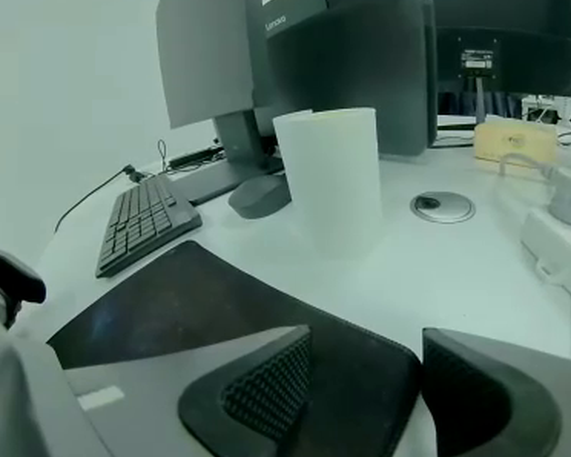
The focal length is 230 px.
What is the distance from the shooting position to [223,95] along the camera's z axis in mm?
242

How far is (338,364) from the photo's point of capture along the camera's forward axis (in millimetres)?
102

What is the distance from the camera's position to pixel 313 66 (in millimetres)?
348

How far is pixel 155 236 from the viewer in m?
0.26

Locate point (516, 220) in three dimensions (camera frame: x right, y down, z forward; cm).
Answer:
(19.9, -0.6, 13.7)

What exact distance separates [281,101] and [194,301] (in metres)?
0.43

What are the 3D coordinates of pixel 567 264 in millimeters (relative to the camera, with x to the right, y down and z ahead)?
(161, 25, 70)

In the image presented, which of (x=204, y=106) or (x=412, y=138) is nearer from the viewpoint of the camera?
(x=412, y=138)

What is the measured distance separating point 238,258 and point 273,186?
0.328ft

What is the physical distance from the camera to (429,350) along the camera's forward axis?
0.280 feet

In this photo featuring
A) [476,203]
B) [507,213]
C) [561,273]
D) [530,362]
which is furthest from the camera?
[476,203]

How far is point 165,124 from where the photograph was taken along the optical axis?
1.50 meters

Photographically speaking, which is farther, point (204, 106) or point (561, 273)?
point (204, 106)

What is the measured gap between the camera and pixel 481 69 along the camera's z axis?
0.29 metres

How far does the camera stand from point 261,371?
76mm

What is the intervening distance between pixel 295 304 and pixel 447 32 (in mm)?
539

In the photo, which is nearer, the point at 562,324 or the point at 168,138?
the point at 562,324

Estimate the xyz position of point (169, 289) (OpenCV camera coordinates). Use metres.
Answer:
(-0.098, 0.050, 0.196)

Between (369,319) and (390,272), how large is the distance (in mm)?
41

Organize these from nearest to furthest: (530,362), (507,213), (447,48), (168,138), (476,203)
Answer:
(530,362) < (507,213) < (476,203) < (447,48) < (168,138)

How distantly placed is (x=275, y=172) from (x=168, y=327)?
30.8 cm

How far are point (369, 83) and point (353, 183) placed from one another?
0.24m

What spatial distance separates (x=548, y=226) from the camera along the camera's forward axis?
3.44 inches
